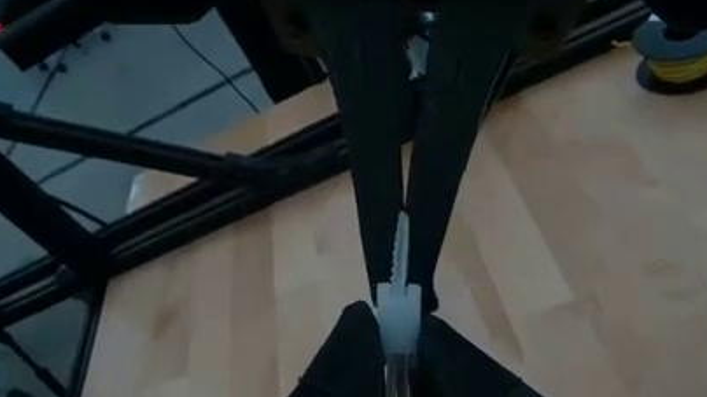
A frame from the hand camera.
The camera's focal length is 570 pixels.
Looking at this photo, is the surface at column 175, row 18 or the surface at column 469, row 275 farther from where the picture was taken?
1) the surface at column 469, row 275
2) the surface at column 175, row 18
1) the surface at column 469, row 275
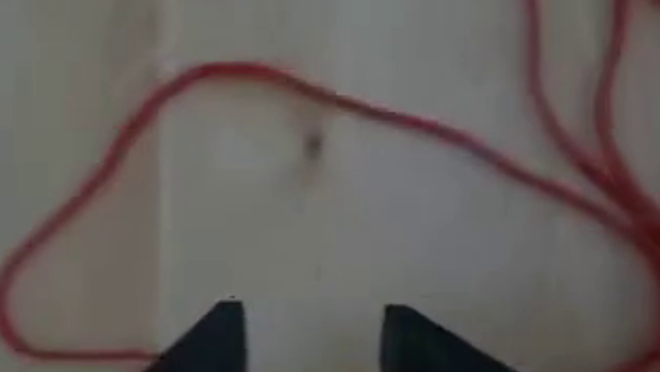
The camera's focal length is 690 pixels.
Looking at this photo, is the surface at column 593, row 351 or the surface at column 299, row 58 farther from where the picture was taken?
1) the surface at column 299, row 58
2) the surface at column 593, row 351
1) the surface at column 299, row 58
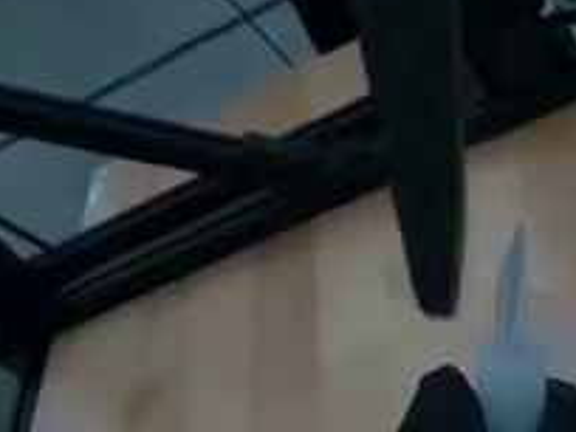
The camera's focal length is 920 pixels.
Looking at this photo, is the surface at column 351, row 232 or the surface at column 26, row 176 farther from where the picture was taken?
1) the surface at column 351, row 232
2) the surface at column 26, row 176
2) the surface at column 26, row 176
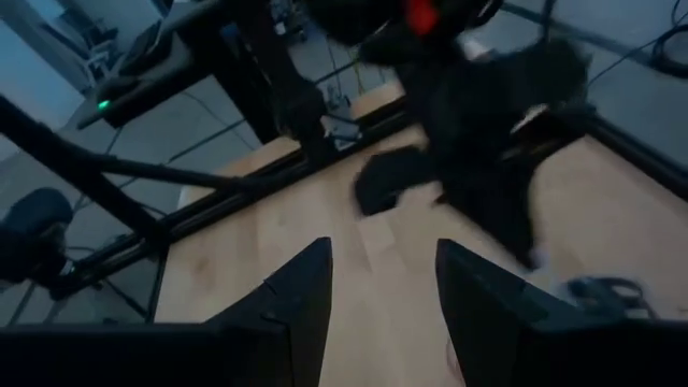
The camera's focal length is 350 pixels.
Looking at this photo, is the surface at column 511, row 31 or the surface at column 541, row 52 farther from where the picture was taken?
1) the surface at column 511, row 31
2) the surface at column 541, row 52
1) the surface at column 511, row 31
